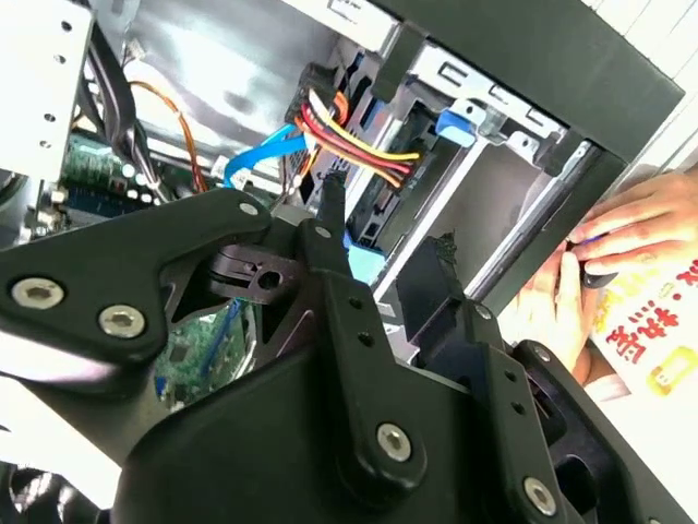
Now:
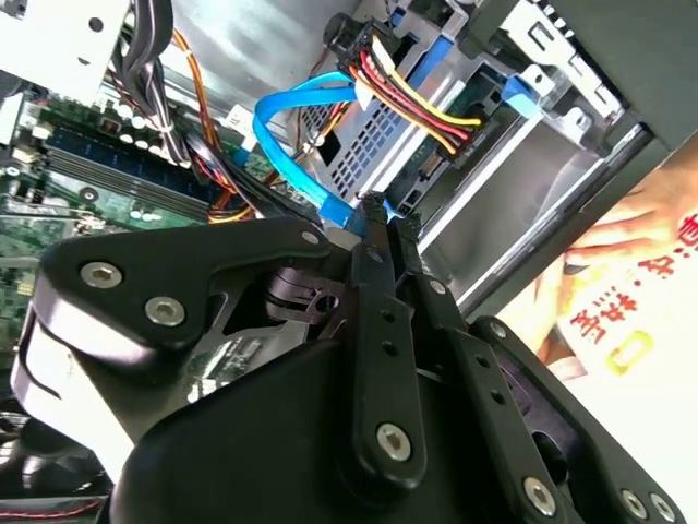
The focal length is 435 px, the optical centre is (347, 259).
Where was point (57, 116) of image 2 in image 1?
[73, 180]
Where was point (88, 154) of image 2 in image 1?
[99, 211]
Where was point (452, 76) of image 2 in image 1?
[392, 116]
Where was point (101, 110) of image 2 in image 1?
[110, 171]
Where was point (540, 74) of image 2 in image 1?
[470, 106]
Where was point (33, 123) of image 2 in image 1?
[52, 189]
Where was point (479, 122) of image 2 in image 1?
[417, 156]
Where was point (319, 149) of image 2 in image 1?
[299, 188]
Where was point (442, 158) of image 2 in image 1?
[392, 192]
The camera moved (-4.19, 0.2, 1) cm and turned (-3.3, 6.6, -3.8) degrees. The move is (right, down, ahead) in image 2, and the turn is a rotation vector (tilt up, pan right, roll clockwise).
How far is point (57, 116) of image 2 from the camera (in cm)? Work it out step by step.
In image 1: (73, 180)
Lens distortion: small
With the camera's turn undone = (73, 180) rotated by (3.3, -6.6, 3.8) degrees = (0, 124)
Disparity in x = 0 - 57 = -57 px
Pixels from centre = 0 - 347 = -347 px
Depth = (focal length * move right - pixels from centre * move ahead) / disparity = (435 * (-4.19) - (-347) * 1) / (-57) = (-1822.65 - (-347)) / (-57) = -1475.65 / (-57) = 25.9 cm
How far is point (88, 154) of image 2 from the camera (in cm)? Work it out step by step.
In image 1: (99, 211)
Lens distortion: small
With the camera's turn undone = (99, 211) rotated by (3.3, -6.6, 3.8) degrees = (30, 161)
Disparity in x = 30 - 88 = -58 px
Pixels from centre = 30 - 347 = -317 px
Depth = (focal length * move right - pixels from centre * move ahead) / disparity = (435 * (-4.19) - (-317) * 1) / (-58) = (-1822.65 - (-317)) / (-58) = -1505.65 / (-58) = 26.0 cm
